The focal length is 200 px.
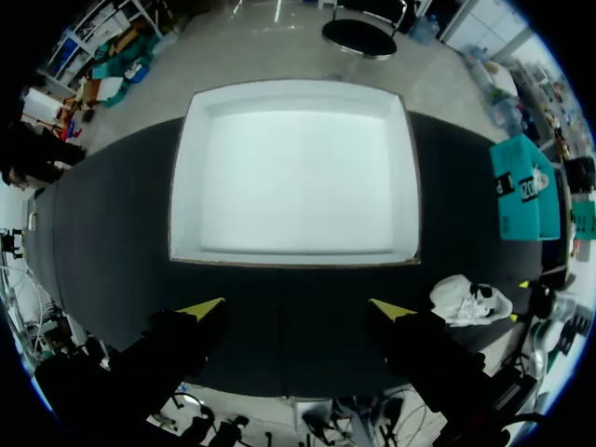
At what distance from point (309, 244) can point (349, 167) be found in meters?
0.16

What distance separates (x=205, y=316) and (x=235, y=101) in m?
0.37

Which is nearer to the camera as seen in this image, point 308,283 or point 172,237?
point 172,237

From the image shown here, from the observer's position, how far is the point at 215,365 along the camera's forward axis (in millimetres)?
353

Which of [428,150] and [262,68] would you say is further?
[262,68]

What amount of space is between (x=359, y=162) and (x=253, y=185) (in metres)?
0.21

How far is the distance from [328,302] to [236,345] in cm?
22.1

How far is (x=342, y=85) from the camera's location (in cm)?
25.9

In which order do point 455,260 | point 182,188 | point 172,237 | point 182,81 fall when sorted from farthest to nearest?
point 182,81
point 455,260
point 182,188
point 172,237

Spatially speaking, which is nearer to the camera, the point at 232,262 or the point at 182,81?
the point at 232,262

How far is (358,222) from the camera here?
0.35 m

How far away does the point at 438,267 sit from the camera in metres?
0.35

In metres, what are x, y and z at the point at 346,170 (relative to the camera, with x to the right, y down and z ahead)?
(0.091, -0.109, 0.352)

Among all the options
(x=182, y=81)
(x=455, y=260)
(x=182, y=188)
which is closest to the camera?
(x=182, y=188)

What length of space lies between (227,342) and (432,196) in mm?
543

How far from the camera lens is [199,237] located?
0.35 meters

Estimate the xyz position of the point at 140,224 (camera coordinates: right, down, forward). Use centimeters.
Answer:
(-37.7, -0.9, 35.6)

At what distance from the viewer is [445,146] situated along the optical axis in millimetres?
352

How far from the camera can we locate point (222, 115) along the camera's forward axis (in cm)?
35.2

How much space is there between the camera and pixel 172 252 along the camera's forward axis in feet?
0.82

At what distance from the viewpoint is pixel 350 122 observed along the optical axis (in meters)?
0.35

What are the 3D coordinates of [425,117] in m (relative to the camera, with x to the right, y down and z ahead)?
(0.311, -0.273, 0.354)

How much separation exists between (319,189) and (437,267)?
309mm
